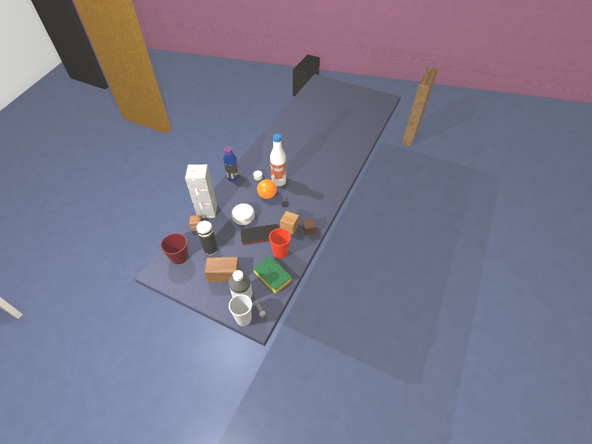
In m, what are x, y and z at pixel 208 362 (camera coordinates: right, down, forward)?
(-0.457, 0.735, 1.917)

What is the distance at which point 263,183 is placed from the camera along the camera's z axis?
4.692 ft

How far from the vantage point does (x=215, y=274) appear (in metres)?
1.192

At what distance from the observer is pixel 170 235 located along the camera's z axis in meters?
1.256

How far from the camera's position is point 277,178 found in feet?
4.868

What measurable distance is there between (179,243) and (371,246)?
1.431 m

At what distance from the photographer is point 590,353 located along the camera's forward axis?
6.439 ft

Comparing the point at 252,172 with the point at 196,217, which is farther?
the point at 252,172

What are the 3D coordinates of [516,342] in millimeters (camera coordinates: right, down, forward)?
(1196, 653, 1998)

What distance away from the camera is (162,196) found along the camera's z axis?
8.728 feet

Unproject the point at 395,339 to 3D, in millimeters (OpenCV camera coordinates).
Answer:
(542, 639, 2004)

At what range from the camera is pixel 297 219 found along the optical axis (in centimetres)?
135.2

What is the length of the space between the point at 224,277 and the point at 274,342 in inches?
36.04

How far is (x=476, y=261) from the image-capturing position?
7.628ft

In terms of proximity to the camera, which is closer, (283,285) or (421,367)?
(283,285)

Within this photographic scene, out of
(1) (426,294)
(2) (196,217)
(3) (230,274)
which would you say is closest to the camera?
(3) (230,274)

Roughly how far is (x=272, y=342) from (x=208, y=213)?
3.061 feet

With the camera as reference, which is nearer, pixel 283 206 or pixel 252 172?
pixel 283 206

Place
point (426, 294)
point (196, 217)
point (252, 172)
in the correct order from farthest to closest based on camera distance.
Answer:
1. point (426, 294)
2. point (252, 172)
3. point (196, 217)

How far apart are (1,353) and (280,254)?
1746mm

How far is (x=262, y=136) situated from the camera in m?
1.722

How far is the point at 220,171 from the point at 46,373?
1.653 m

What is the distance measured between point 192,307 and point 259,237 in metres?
0.338
